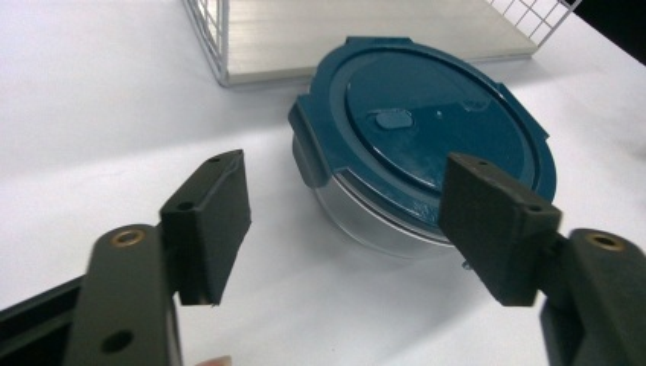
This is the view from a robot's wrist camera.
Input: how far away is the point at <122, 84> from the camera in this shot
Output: The depth at the point at <122, 84> is 22.8 cm.
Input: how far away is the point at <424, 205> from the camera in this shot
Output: The depth at the point at <424, 205> is 15.0 cm.
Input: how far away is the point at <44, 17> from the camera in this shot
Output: The depth at the point at <44, 17> is 24.5 cm.
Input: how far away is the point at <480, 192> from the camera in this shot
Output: The depth at the point at <480, 192> is 9.0 cm.
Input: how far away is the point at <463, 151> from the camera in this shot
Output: The depth at the point at <463, 151> is 17.5 cm.
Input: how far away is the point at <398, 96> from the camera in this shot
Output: The depth at the point at <398, 96> is 18.8 cm.
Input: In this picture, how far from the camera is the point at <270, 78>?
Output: The image puts the point at <270, 78> at a depth of 26.2 cm.
